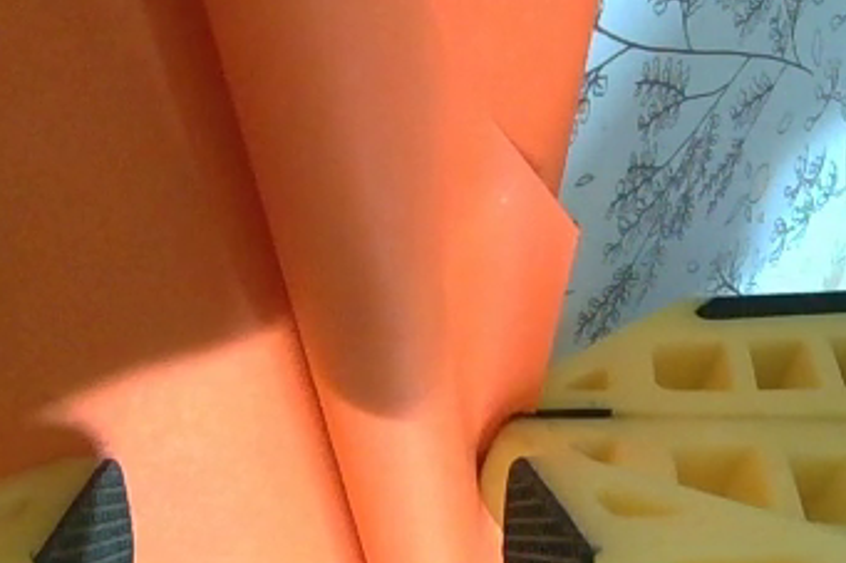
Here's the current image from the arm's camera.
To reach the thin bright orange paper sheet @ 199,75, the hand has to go left.
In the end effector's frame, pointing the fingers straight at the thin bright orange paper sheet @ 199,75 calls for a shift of 11 mm left and 40 mm up.
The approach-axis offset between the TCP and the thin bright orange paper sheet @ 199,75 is 11 mm.
